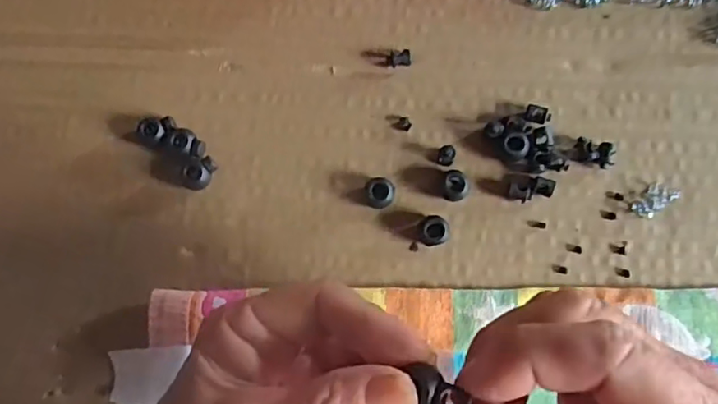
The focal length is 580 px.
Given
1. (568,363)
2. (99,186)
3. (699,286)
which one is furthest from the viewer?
(99,186)

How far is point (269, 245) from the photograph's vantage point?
30.0cm

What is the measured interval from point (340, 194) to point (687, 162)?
0.568 ft

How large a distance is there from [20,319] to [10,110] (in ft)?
0.37

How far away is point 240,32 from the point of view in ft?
1.04

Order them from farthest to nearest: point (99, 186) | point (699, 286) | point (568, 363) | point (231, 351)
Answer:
1. point (99, 186)
2. point (699, 286)
3. point (231, 351)
4. point (568, 363)

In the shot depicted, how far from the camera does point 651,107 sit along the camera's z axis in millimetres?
293

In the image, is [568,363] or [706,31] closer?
[568,363]

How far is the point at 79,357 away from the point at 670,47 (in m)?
0.34

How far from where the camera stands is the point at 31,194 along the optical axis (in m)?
0.31

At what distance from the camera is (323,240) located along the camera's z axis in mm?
298

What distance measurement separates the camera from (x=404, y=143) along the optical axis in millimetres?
301

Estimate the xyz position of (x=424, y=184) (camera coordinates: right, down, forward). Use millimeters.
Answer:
(33, -9, 297)

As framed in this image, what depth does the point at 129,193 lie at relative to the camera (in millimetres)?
307

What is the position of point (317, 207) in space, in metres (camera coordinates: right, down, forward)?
(-0.021, 0.003, 0.301)

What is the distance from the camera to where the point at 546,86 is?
0.30 m

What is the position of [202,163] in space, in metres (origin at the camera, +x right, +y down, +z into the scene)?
(-0.080, -0.020, 0.299)

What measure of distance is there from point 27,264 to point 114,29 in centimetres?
13.5

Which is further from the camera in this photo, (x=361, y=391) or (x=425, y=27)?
(x=425, y=27)

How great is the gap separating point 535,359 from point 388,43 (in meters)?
0.20

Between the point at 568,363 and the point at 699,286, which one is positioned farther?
the point at 699,286

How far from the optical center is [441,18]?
307mm

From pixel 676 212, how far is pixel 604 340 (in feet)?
0.53
